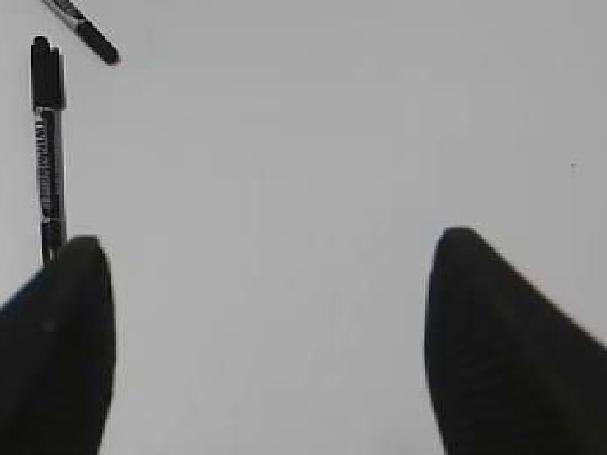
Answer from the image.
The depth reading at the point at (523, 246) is 15.6 inches.
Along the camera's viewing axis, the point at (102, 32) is 17.7 inches out.
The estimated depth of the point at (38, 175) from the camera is 15.6 inches.
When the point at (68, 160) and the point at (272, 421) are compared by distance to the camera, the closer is the point at (272, 421).
